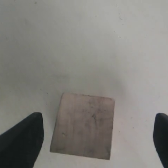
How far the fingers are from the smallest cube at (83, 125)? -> 10 millimeters.
